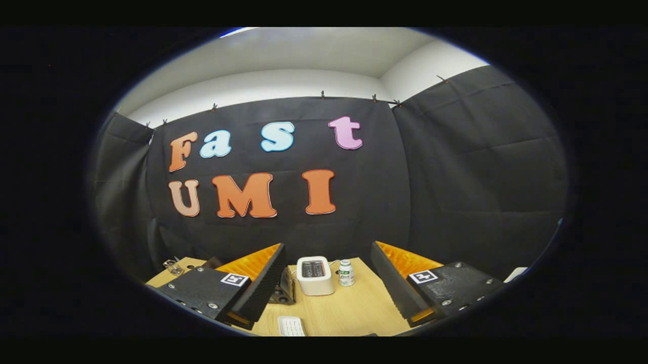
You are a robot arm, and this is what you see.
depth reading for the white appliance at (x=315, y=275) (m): 0.545
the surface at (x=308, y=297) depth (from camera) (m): 0.539
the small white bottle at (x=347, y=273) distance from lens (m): 0.603
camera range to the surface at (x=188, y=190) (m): 0.723
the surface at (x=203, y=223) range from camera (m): 0.753
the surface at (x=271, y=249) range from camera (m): 0.133
